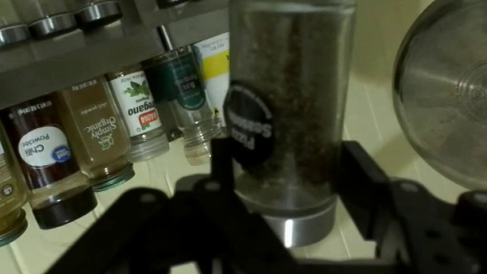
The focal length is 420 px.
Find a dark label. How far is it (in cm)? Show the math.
Position in the image: (248, 114)
Opposite edges: (241, 83), (258, 164)
Span in the image = √((258 − 241)² + (164 − 83)²) = 83 px
Actual span ≈ 2.8 cm
Distance = focal length × actual span / span in the image = 420 × 2.8 / 83 = 14.2 cm
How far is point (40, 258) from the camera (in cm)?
38.8
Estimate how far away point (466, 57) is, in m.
0.410
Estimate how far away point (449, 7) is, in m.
0.417
